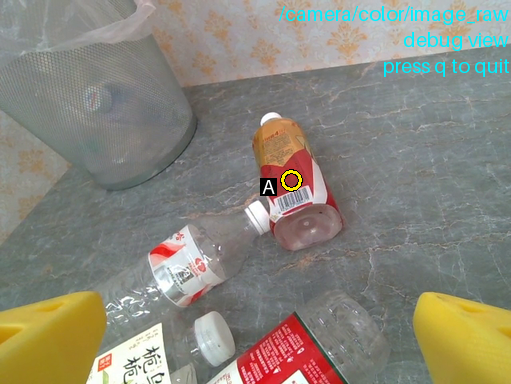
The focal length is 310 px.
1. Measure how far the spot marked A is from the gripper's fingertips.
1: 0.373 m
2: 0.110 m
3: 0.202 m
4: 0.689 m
3: 0.202 m
